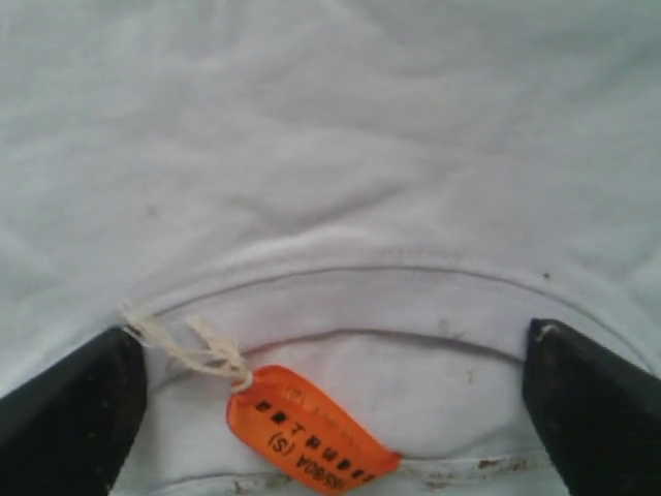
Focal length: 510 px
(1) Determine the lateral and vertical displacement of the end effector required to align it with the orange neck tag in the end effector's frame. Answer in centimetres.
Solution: Left by 0.5 cm; down by 1.3 cm.
